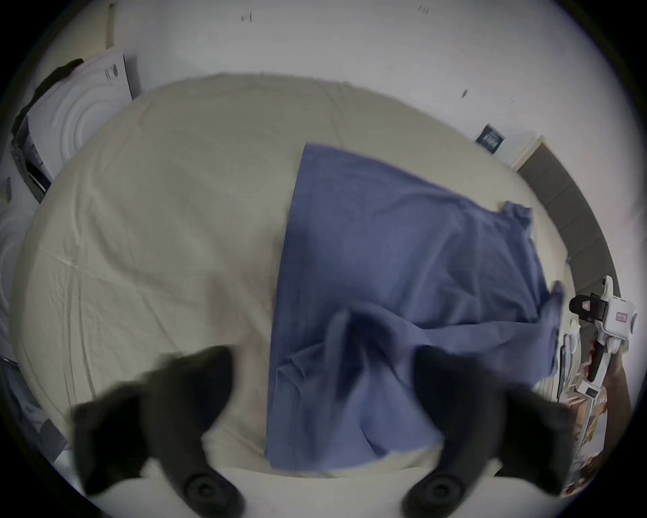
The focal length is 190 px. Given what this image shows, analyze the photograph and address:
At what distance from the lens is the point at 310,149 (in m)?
0.250

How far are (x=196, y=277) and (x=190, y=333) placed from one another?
50 millimetres

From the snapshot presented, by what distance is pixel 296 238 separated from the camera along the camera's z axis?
0.183m

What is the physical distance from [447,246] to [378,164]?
15.8cm

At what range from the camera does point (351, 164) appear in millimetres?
256

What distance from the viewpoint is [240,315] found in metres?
0.146

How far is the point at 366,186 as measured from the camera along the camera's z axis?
22.6cm

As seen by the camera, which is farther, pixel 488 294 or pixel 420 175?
pixel 420 175

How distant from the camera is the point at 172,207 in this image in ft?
0.554

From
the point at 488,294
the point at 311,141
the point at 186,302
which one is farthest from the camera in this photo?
the point at 311,141

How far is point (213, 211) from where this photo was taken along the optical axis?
0.177 m

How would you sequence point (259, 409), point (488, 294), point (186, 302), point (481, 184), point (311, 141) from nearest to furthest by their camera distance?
point (259, 409)
point (186, 302)
point (488, 294)
point (311, 141)
point (481, 184)

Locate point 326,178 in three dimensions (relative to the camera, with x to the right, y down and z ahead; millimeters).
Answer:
(4, -105, 233)

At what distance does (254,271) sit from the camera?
16.4cm

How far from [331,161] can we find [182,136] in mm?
264

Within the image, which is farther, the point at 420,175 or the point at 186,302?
the point at 420,175

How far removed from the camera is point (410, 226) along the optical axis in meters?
0.221

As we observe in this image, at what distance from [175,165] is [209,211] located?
118 mm

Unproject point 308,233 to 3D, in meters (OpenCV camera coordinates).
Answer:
(-0.014, -0.026, 0.185)

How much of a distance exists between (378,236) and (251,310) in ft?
0.486

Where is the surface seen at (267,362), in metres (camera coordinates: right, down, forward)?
(-0.045, 0.082, 0.135)

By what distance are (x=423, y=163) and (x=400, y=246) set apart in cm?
24.1

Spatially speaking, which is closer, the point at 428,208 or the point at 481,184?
the point at 428,208
